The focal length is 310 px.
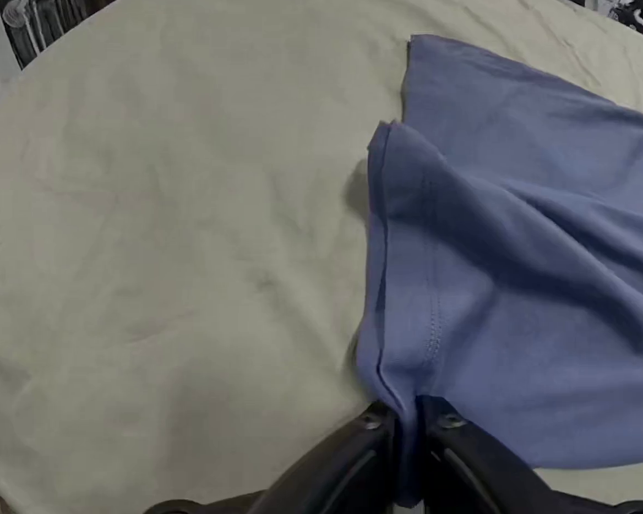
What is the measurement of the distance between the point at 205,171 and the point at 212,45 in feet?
0.536

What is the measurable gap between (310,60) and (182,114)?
4.04 inches

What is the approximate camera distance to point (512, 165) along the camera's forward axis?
148 millimetres

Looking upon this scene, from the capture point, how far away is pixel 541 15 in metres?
0.329

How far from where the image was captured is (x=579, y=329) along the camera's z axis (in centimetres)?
11.7

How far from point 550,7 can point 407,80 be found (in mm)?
561

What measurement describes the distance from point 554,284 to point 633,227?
0.079 meters

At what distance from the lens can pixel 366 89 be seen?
19.4cm

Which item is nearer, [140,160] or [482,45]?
[140,160]

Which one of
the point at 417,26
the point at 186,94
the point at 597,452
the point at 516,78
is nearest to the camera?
the point at 597,452

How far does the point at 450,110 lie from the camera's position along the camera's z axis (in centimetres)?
16.5

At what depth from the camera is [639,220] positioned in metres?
0.119

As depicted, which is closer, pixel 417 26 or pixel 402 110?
pixel 402 110

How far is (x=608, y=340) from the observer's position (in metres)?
0.111

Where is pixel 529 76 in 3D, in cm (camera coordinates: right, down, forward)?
(14.5, -13.9, 17.1)

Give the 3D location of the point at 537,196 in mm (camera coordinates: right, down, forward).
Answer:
(109, -33, 132)

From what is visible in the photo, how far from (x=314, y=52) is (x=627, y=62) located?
1.663 ft

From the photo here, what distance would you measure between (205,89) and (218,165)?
82 mm

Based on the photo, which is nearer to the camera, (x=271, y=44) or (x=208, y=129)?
(x=208, y=129)

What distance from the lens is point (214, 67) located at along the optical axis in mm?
219

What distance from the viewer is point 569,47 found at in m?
0.259

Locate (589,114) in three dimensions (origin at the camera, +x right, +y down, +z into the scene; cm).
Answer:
(19.0, -11.1, 15.6)

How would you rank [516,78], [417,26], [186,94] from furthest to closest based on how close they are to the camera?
1. [417,26]
2. [186,94]
3. [516,78]
